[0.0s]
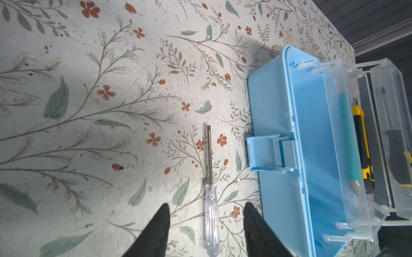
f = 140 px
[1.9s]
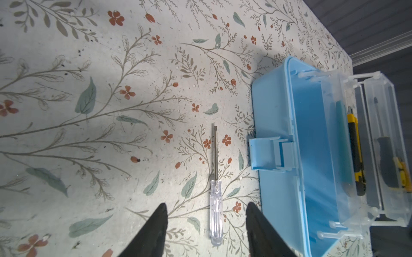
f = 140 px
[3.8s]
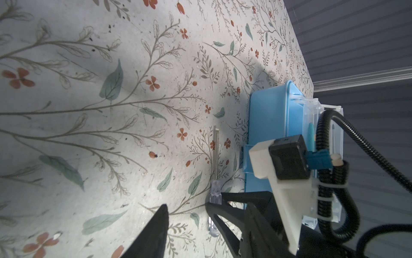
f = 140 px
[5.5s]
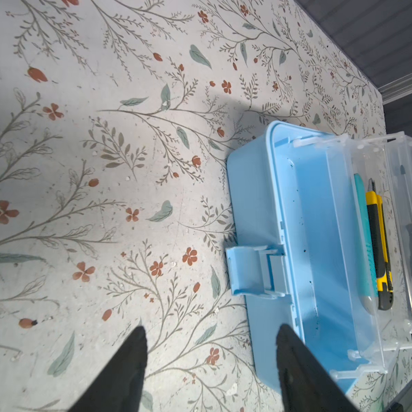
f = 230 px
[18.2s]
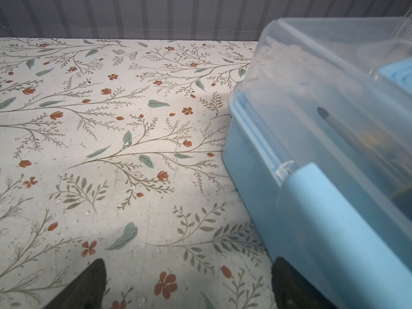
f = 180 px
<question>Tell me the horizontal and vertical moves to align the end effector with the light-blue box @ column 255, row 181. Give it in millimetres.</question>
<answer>right by 56mm; up by 8mm</answer>
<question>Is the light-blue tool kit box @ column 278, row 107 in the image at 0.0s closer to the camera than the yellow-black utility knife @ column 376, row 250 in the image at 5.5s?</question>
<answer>yes</answer>
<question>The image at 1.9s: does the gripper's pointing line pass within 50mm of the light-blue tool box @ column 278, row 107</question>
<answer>no</answer>
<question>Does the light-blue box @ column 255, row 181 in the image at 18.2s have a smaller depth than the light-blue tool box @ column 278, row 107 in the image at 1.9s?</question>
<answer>yes</answer>
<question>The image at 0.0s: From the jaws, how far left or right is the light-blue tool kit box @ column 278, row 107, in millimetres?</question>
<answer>right by 98mm</answer>
